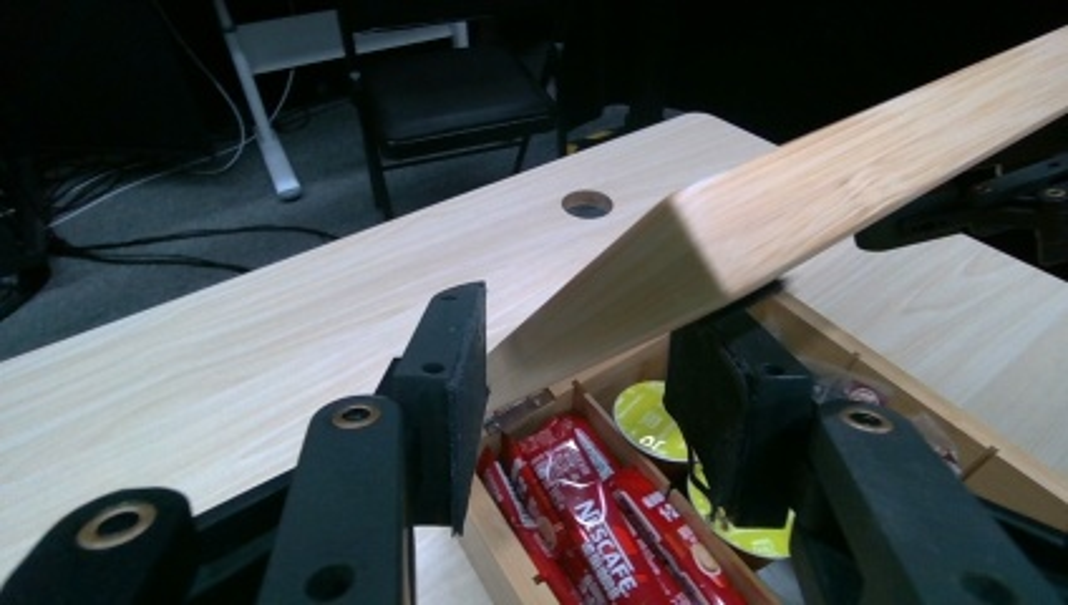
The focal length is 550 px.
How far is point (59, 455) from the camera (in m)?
0.337
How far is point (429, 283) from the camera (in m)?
0.451
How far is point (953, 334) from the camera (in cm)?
40.3
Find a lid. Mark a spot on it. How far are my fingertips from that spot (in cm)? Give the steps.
Where the fingertips would meet: pixel (580, 339), depth ~ 11.4 cm
Lid: pixel (855, 177), depth ~ 9.5 cm
Forward = object depth - fingertip depth = 9.5 - 11.4 = -1.9 cm
Right of the fingertips ~ 4.6 cm
Down from the fingertips ~ -2.9 cm
Straight-line distance = sqrt(forward**2 + right**2 + down**2) = sqrt((-1.9)**2 + 4.6**2 + (-2.9)**2) = 5.8 cm
